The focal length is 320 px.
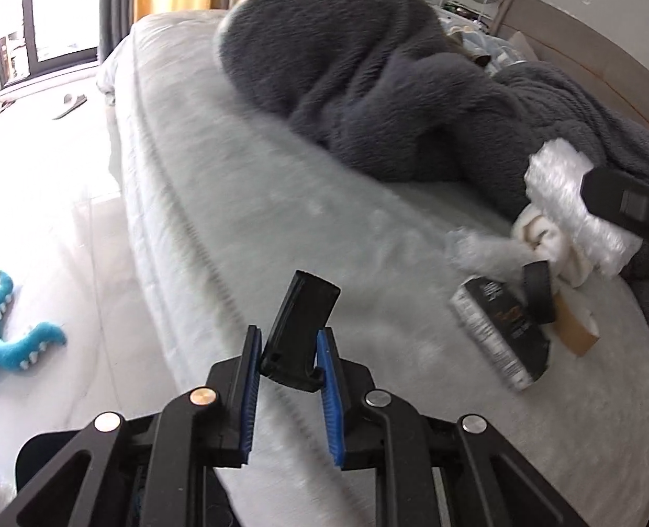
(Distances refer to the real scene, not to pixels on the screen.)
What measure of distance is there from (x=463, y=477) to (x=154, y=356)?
59.6 centimetres

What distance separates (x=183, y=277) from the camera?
0.181 metres

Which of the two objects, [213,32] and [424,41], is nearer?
[424,41]

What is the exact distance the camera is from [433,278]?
19.3cm

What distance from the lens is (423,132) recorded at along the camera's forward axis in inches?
8.78

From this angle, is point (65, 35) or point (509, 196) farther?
point (65, 35)

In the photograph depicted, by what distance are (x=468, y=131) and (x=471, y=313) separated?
0.472 feet

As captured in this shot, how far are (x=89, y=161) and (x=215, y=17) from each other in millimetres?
610

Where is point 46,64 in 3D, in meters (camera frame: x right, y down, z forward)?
(-1.605, -1.190, 1.071)

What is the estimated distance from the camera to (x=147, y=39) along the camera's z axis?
1.542ft

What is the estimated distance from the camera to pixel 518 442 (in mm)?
127

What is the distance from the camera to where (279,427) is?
0.426 feet

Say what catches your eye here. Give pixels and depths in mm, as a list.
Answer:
- grey blanket (376,81): 218 mm
- pale bed (292,233): 193 mm

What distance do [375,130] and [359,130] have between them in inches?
0.46

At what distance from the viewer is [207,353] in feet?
0.542

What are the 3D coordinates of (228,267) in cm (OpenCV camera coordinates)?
(-5.4, 0.2, 17.5)

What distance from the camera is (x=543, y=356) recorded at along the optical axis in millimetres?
151

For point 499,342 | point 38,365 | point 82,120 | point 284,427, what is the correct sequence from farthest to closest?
point 82,120, point 38,365, point 499,342, point 284,427
